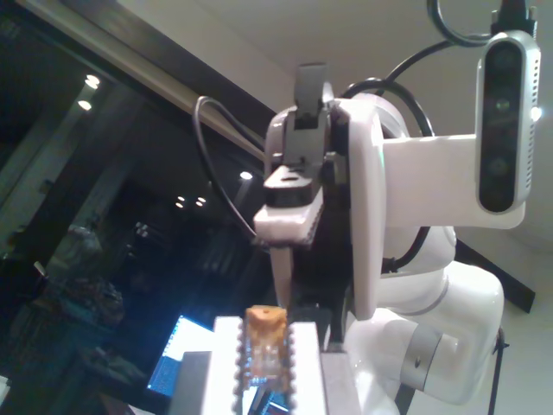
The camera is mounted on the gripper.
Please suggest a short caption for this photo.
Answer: A white robot arm beside a dark window, seen from a gripper's camera.
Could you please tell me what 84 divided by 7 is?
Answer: 84 divided by 7 is 12.
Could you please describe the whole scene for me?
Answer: A white robot arm with black cables and an attached camera module fills the right and centre of the view, with gripper jaws reaching up from the bottom edge around a small orange-brown object. Dark window glass with reflected lights is on the left, and a lit screen glows near the bottom. The walls and ceiling on the right are pale.
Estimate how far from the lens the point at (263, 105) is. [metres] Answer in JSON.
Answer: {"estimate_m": 2.16}
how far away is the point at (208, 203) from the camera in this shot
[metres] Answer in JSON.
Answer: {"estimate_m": 3.04}
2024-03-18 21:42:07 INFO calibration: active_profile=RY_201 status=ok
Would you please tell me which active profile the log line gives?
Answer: The active profile is RY_201.
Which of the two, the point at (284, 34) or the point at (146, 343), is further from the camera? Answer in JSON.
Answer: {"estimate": "point at (146, 343)"}
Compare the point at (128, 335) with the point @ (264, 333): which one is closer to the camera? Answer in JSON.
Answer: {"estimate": "point @ (264, 333)"}
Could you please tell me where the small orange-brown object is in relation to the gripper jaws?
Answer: It is between the two white, ridged jaws at the bottom of the photo.
